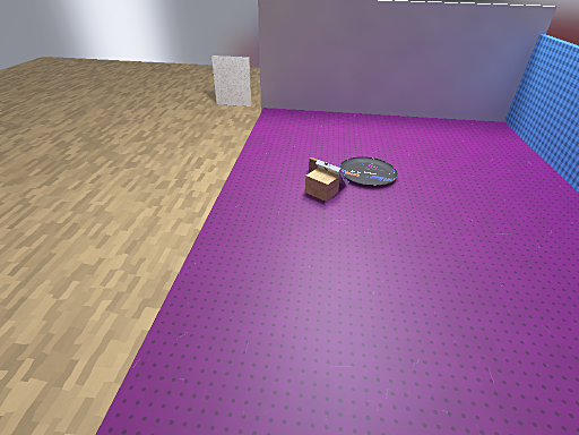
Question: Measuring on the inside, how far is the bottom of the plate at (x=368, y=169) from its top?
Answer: approx. 0.4 inches

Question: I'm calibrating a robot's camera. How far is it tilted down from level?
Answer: approx. 37°

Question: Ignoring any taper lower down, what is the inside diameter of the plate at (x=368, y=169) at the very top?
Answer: approx. 6.7 inches

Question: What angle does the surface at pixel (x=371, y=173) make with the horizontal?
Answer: approx. 0°

